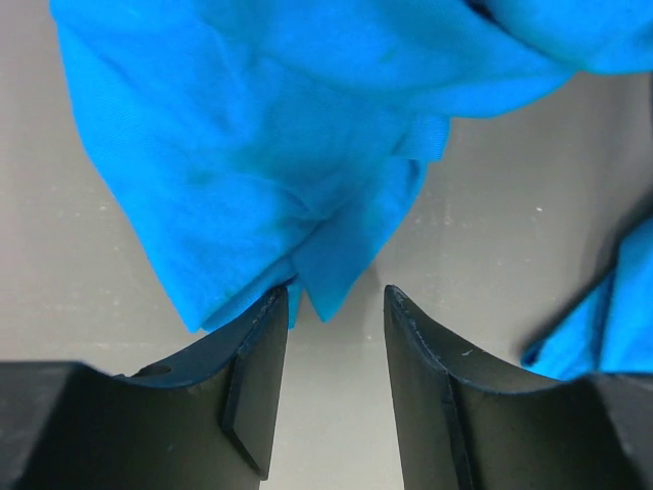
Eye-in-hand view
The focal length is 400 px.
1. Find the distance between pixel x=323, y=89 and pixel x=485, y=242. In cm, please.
9.9 centimeters
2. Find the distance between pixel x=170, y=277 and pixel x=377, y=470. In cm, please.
13.3 centimeters
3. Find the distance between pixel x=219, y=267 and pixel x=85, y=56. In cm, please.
6.9 centimeters
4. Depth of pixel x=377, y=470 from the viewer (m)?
0.186 meters
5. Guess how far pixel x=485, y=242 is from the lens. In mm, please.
160 millimeters
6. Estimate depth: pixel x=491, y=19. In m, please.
0.084 meters
